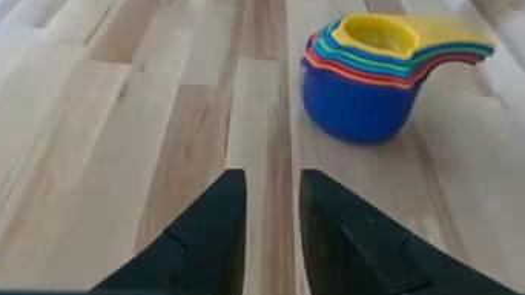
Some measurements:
State the lateral offset of the blue cup with respect to the gripper tips.
right: 0.075 m
how far till the fingertips are even with the blue cup
0.216 m
